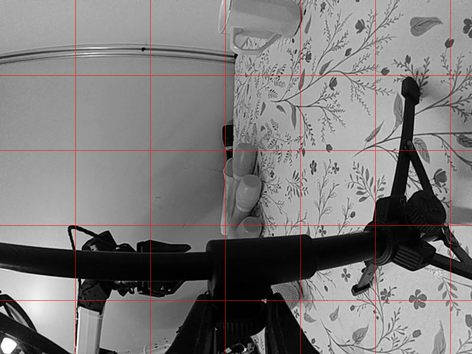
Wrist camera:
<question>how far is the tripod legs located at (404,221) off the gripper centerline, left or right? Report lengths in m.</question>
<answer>0.083 to the right</answer>
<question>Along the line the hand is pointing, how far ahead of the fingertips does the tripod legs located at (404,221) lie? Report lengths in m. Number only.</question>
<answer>0.024</answer>
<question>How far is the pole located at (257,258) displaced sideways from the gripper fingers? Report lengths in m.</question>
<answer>0.006 to the right</answer>
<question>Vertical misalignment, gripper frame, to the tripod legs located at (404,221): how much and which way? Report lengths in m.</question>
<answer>0.021 up</answer>
